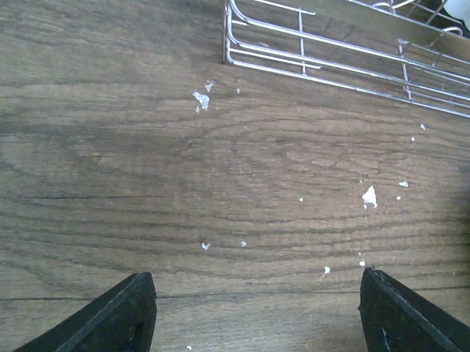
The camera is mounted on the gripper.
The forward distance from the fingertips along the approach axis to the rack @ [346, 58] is 26.3 cm.
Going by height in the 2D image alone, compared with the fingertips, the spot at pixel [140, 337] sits lower.
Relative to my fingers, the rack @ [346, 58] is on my right.
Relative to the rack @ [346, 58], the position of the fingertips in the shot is lower.
